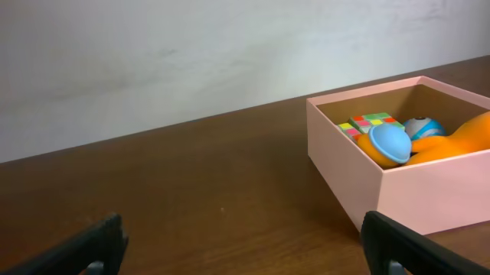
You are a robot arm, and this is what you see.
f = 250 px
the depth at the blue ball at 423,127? 13.3 inches
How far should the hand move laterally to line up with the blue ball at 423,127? Right by 9.6 inches
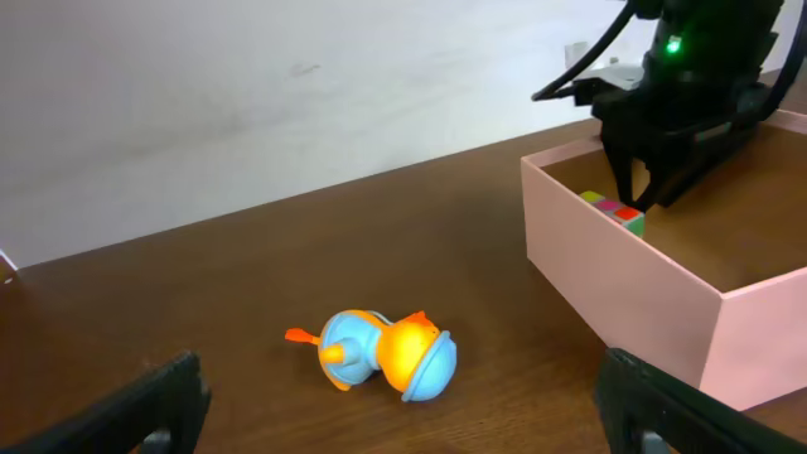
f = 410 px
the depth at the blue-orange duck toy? 10.9 inches
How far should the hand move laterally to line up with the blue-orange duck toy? Left by 1.0 inches
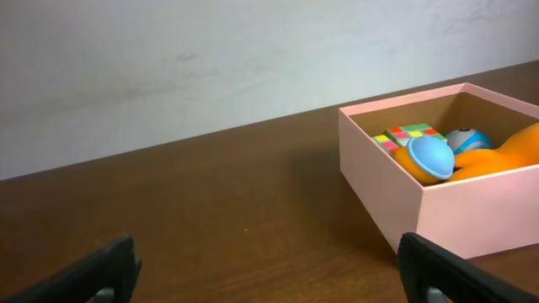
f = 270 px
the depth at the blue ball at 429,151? 11.2 inches
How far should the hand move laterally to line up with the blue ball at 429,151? Right by 6.6 inches
